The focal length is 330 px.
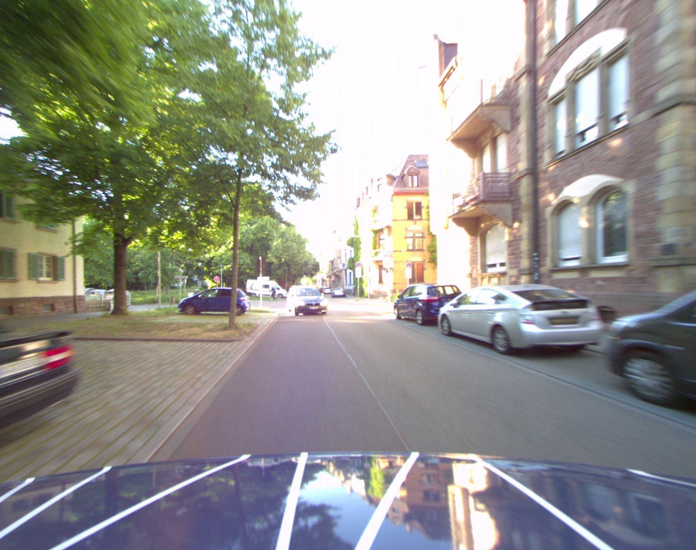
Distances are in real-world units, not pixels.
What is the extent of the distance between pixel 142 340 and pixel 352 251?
46.6 metres

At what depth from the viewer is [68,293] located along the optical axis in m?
16.7

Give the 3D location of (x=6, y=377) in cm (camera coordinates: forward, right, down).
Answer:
(256, -312, 93)

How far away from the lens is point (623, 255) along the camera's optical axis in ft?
32.4

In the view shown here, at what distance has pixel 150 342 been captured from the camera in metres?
8.69

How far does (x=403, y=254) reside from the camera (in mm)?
36624

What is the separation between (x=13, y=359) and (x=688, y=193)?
38.6 feet

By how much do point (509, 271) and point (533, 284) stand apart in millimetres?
1230

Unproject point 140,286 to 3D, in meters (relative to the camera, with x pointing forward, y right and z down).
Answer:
(54.90, -37.99, 2.09)

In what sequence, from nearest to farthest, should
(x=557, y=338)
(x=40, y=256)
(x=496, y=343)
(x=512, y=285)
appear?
(x=557, y=338) → (x=496, y=343) → (x=512, y=285) → (x=40, y=256)

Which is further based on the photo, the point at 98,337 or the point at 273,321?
the point at 273,321

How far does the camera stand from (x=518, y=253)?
12.7 m

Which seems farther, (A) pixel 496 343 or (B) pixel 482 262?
(B) pixel 482 262

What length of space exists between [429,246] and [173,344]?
104 ft

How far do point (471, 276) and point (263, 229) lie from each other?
121 ft

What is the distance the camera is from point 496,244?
47.6 feet

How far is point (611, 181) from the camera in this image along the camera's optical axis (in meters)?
9.55

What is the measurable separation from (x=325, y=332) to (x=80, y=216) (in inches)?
442

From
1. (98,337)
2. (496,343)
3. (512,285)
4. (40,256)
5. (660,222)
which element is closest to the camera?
(496,343)

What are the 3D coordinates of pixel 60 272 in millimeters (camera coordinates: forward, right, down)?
(16173, -15937, -145)

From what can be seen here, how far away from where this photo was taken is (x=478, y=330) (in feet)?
27.2

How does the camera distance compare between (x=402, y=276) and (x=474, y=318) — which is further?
(x=402, y=276)

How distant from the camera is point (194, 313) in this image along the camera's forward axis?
16521 mm
